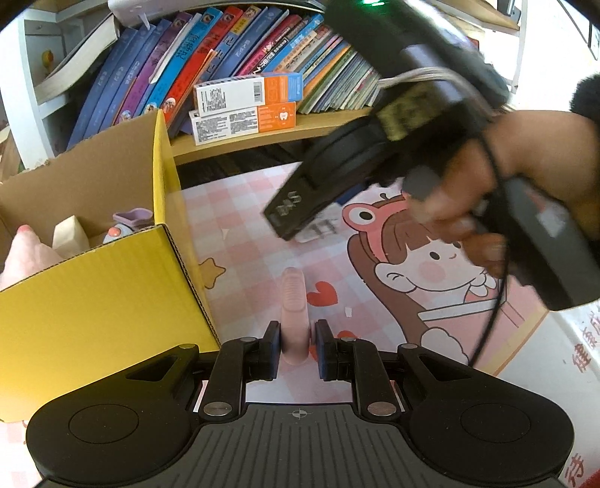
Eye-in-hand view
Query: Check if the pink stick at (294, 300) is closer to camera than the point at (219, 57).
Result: yes
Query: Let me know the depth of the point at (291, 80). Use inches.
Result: Roughly 12.7 inches.
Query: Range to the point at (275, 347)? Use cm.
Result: Approximately 11.4 centimeters.
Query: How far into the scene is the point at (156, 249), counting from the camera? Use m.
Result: 0.090 meters.
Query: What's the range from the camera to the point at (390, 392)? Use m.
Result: Its depth is about 0.065 meters.
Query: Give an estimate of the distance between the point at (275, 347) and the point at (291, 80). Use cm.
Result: Estimated: 34.7 centimeters.
